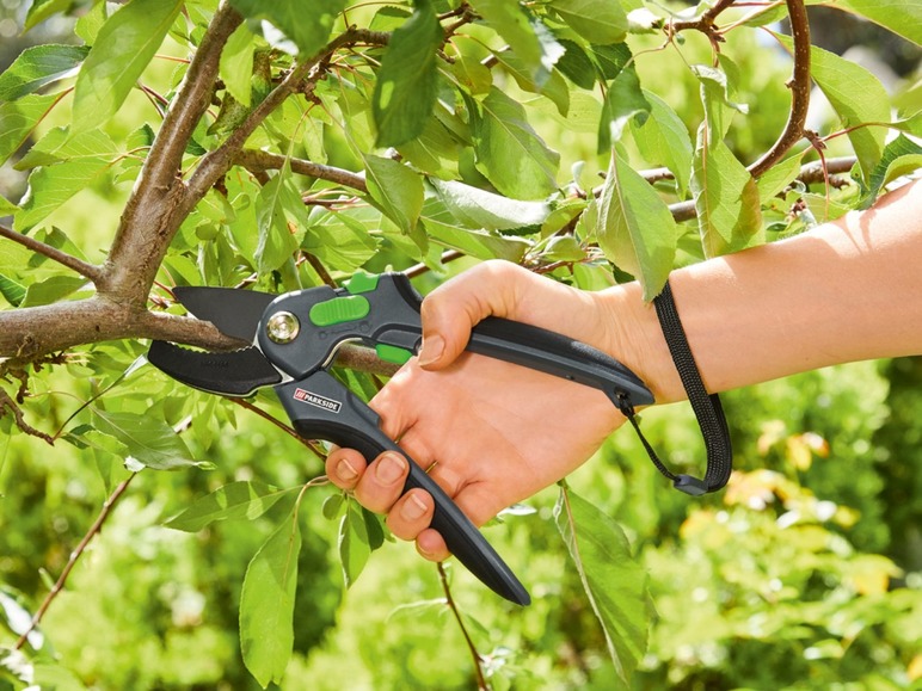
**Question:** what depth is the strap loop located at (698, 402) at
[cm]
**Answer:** 61.0

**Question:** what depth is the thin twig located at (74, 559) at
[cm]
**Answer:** 72.0

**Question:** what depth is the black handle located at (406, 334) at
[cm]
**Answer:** 60.3

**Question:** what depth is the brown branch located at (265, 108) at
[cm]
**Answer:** 55.1

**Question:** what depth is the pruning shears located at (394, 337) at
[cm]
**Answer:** 60.3

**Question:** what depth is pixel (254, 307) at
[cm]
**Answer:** 59.3

